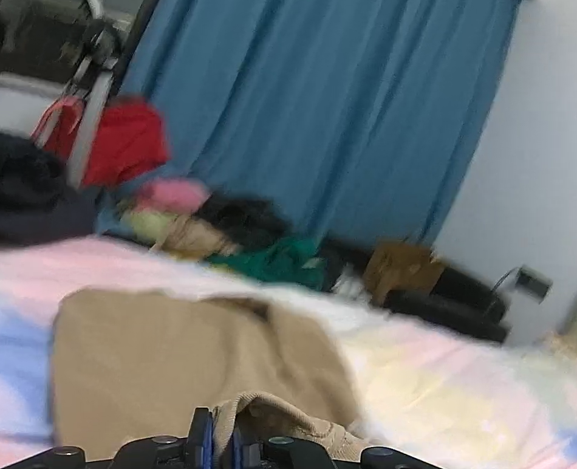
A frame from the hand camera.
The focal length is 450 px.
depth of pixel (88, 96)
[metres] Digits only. 1.02
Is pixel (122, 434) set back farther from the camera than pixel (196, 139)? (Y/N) N
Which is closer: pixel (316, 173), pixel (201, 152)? pixel (201, 152)
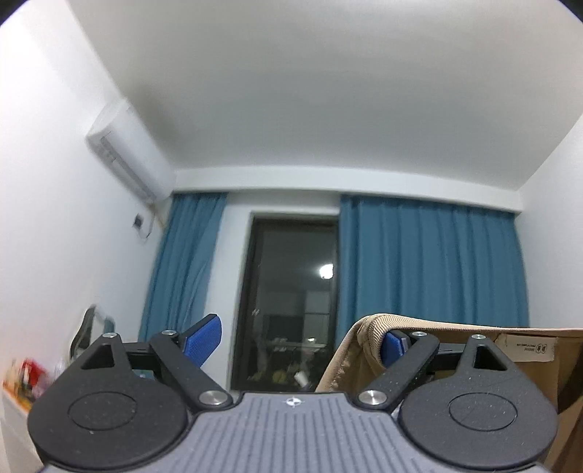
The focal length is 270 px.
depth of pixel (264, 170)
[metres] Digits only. 2.07
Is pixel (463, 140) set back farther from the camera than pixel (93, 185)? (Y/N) Y
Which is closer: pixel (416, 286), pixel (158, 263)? pixel (416, 286)
